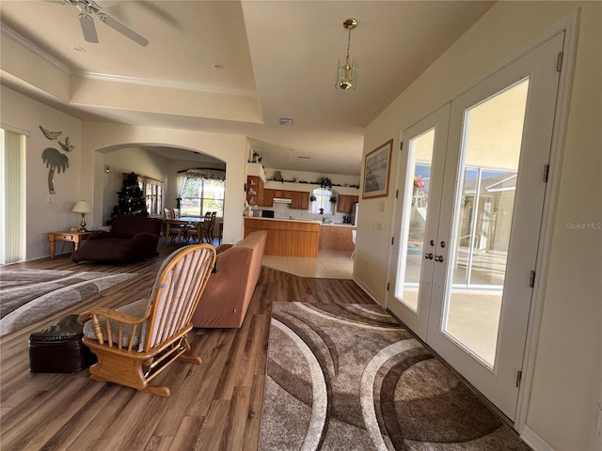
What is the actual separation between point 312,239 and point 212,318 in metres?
4.47

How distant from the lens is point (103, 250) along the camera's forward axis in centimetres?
455

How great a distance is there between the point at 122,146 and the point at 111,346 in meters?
5.61

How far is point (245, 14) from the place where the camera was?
2.09 m

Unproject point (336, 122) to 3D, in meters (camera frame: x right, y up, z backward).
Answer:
(0.63, 1.84, -4.42)

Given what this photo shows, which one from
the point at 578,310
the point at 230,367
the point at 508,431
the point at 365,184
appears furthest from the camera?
the point at 365,184

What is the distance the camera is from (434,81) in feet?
8.41

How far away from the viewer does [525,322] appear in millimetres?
1495

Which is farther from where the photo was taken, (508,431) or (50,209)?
(50,209)

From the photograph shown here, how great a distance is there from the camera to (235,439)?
1.37 metres

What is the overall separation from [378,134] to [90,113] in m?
5.46

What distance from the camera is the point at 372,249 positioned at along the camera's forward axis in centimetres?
392

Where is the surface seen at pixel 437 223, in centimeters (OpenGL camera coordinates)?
(130, 2, -235)

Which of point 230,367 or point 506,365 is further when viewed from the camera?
point 230,367

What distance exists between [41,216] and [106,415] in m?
5.15

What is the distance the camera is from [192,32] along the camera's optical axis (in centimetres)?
305

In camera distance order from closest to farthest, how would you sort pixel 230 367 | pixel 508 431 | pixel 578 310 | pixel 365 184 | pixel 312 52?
pixel 578 310, pixel 508 431, pixel 230 367, pixel 312 52, pixel 365 184

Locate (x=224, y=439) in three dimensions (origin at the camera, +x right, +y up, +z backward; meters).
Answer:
(-0.42, -1.18, -1.36)

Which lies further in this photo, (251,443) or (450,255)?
(450,255)

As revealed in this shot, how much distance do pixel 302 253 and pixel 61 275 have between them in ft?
15.6

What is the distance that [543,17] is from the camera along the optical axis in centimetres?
150

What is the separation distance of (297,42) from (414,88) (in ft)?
4.84

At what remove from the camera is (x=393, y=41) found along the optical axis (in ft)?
7.64
